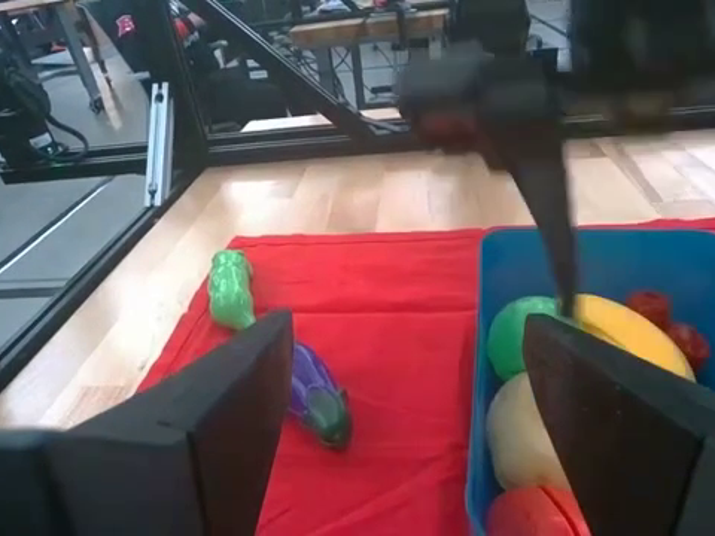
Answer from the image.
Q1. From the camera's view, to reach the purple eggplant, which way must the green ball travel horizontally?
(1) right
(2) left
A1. 2

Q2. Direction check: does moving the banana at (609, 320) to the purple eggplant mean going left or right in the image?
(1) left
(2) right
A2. 1

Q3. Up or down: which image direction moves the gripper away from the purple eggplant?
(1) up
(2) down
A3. 1

